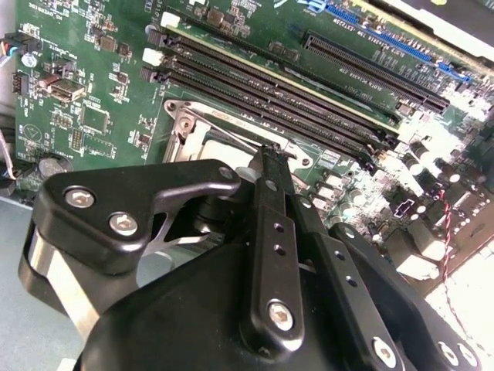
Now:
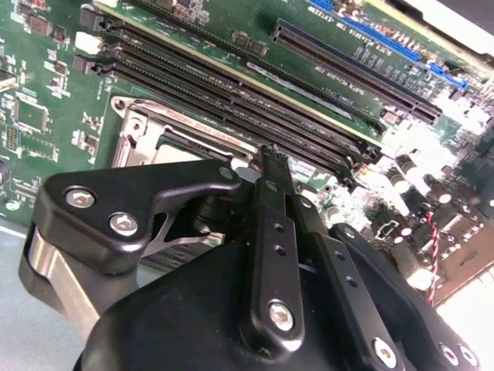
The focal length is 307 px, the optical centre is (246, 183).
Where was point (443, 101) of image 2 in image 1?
[450, 93]
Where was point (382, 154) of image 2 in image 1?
[399, 141]
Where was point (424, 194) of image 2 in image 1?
[436, 175]
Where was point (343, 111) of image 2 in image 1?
[364, 105]
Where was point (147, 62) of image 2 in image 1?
[198, 70]
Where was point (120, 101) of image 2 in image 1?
[172, 104]
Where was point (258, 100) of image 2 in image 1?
[291, 98]
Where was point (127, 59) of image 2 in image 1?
[180, 68]
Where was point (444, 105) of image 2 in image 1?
[451, 97]
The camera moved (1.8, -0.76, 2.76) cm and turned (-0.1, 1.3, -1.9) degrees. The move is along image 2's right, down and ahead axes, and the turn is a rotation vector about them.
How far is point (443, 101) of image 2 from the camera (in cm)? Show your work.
In image 1: (450, 93)
Lens distortion: small
Corrected for the turn = (450, 93) rotated by (0.1, -1.3, 1.9) degrees = (443, 100)
Disparity in y = 100 - 101 = -1 px, too small to triangulate
Depth by eye ≈ 15.2 cm
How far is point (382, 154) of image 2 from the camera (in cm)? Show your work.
In image 1: (399, 141)
Lens distortion: small
Corrected for the turn = (399, 141) rotated by (0.1, -1.3, 1.9) degrees = (392, 146)
Disparity in x = 392 - 382 = 10 px
Pixels from centre = 392 - 246 = 146 px
Depth = (focal length * move right - pixels from centre * move ahead) / disparity = (307 * 1.8 - 146 * 2.76) / 10 = (552.6 - 402.96) / 10 = 149.64 / 10 = 15.0 cm
